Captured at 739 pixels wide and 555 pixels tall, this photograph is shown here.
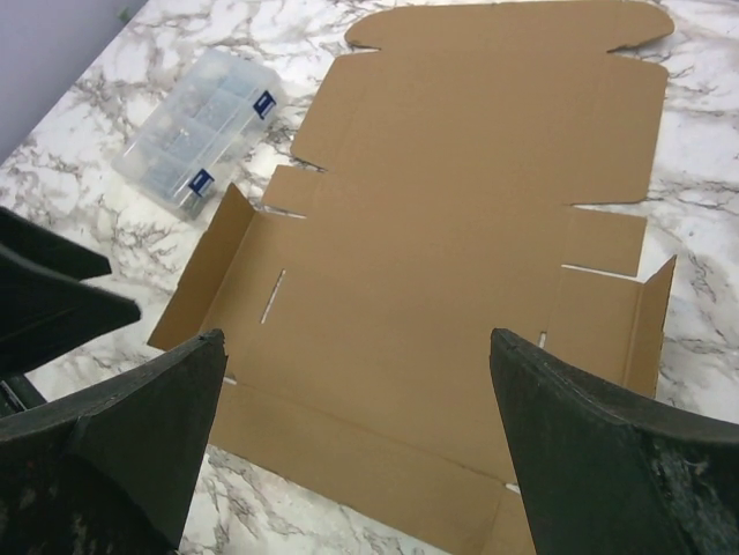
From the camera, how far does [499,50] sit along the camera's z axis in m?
0.50

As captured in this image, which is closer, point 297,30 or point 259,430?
point 259,430

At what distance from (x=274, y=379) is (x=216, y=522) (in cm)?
12.8

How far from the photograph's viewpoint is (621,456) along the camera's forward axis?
69mm

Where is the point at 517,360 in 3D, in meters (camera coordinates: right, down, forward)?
(0.038, 0.021, 0.120)

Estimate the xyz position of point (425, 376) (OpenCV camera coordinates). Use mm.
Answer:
(44, 81, 383)

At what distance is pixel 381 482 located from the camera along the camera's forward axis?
1.180 ft

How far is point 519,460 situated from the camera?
0.396 feet

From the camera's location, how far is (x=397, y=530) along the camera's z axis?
343 mm

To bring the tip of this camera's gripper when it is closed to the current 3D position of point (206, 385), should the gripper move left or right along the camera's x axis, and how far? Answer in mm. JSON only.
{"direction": "left", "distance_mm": 43}

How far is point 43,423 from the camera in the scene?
0.07 meters

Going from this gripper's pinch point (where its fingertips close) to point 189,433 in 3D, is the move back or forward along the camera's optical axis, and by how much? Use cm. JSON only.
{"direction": "back", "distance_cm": 2.9}

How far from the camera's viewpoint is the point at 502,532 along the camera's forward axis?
0.32m

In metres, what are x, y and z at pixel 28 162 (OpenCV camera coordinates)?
(-0.528, -0.181, 0.684)

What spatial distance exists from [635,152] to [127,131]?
0.64 metres

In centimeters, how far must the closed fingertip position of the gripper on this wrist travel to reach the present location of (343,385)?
26.3

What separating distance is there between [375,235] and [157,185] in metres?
0.27

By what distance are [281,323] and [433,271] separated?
0.513 ft

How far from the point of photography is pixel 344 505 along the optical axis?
362 millimetres

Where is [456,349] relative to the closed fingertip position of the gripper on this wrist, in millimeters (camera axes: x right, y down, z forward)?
(77, 39, 236)

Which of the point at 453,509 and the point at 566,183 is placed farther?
the point at 566,183

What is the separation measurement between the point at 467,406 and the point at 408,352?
0.07 metres

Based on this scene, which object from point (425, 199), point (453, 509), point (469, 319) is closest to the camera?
point (453, 509)

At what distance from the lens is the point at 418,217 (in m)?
0.45

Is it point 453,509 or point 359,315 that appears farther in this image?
point 359,315

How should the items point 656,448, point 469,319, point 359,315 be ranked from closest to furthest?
point 656,448 → point 469,319 → point 359,315

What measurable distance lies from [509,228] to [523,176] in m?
0.06
